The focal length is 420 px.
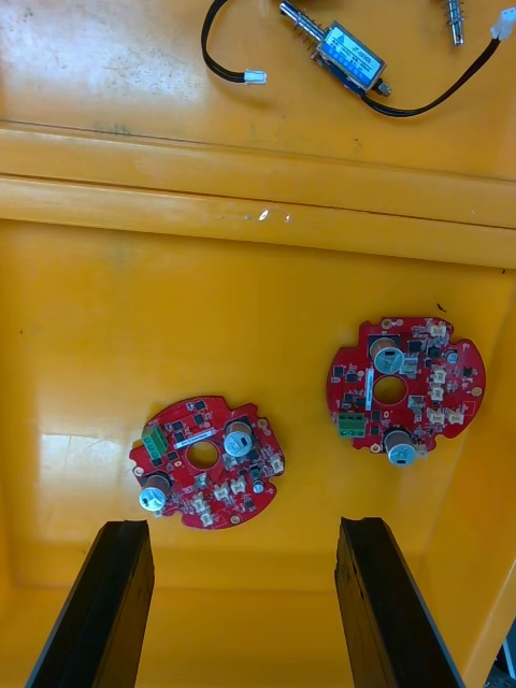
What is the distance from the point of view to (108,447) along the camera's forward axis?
0.866 feet

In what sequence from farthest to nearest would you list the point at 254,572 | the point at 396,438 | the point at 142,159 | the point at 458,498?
1. the point at 254,572
2. the point at 458,498
3. the point at 396,438
4. the point at 142,159

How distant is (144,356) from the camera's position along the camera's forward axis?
0.243 m

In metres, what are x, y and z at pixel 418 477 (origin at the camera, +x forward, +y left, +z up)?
(0.285, -0.116, -0.098)

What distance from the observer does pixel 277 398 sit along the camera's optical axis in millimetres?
257

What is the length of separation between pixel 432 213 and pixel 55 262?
182 mm

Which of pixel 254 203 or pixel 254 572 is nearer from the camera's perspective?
pixel 254 203

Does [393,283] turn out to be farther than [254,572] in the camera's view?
No

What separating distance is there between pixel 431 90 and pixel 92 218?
17.0 centimetres

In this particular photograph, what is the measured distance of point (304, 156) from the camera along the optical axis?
0.209 metres

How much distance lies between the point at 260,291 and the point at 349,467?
0.135 meters

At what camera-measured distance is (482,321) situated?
0.805 feet

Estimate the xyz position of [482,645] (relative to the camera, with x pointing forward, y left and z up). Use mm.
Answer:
(258, -145, -193)

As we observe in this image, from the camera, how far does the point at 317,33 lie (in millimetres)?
183

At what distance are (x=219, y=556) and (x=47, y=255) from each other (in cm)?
23.3

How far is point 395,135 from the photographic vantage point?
208mm

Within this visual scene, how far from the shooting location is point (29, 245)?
0.714 feet

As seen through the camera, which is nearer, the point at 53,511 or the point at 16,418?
the point at 16,418

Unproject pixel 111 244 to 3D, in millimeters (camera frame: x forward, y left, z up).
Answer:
(219, 71, 46)

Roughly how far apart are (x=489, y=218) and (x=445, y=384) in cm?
11.3

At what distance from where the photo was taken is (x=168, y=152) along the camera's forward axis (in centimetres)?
14.7

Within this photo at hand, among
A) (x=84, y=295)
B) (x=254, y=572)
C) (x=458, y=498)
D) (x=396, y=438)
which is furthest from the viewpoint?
(x=254, y=572)

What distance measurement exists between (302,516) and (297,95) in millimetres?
258
